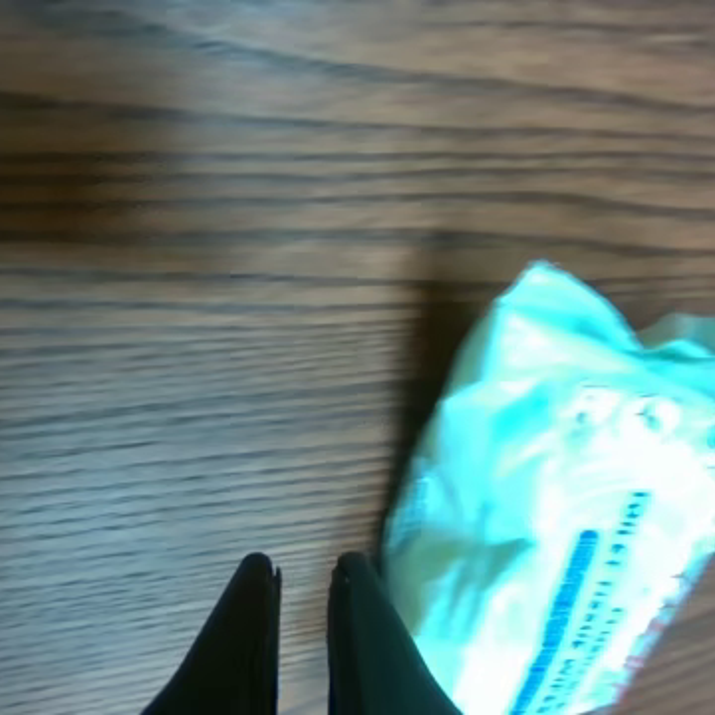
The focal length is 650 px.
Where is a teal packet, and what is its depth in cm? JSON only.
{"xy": [557, 525], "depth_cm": 13.0}
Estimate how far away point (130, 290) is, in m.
0.126
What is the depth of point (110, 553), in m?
0.146
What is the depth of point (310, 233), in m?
0.131
